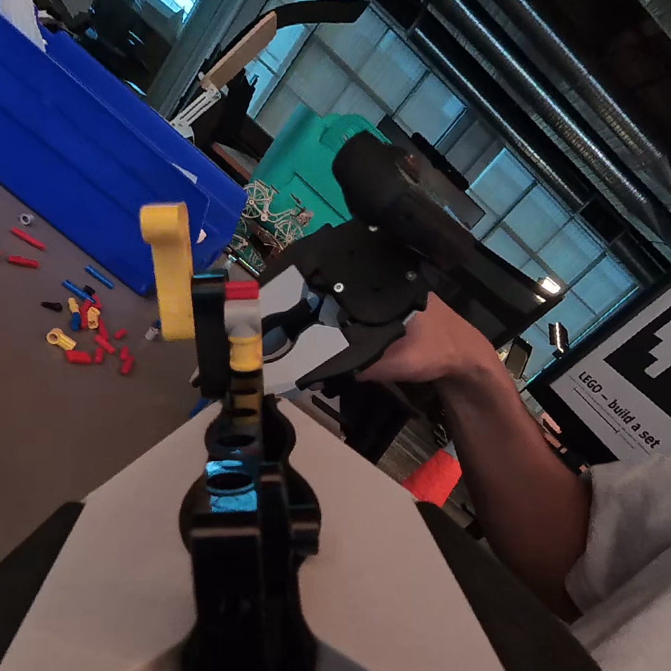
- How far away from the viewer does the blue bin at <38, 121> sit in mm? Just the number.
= 410
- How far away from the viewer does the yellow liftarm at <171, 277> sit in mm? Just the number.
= 122
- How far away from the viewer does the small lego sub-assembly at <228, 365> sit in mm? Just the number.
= 125
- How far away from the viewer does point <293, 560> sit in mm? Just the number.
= 75
